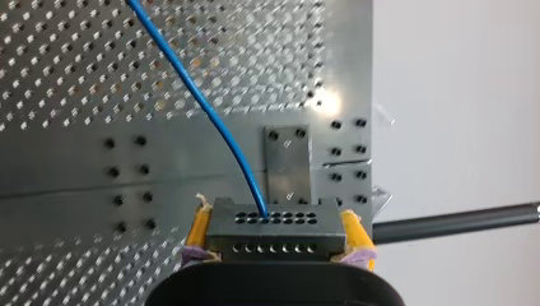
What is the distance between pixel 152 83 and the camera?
39.6 cm

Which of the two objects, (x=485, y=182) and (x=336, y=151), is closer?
(x=336, y=151)

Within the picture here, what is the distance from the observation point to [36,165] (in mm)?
391

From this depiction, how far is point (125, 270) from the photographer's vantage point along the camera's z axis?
42.8 cm

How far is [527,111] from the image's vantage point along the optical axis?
0.48 meters

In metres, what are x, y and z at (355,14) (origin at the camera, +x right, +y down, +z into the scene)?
(0.091, -0.161, 0.417)

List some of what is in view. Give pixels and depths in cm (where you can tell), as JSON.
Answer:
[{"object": "blue cable", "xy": [206, 109]}, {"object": "plate", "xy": [288, 163], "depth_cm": 43.2}]

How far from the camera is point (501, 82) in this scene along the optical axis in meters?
0.46

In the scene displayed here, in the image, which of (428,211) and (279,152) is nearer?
(279,152)

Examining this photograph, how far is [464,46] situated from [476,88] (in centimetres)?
5.3

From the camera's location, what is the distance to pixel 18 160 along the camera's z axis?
388mm

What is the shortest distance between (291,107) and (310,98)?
0.02 meters

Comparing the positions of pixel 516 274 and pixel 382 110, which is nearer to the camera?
pixel 382 110

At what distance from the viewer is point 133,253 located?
42.5 cm

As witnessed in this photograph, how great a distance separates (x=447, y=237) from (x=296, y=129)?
0.25m

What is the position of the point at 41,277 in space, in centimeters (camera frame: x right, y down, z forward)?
(-24.7, 12.2, 41.3)

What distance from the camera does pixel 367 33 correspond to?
1.382 feet

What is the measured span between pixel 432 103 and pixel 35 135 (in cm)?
43.4
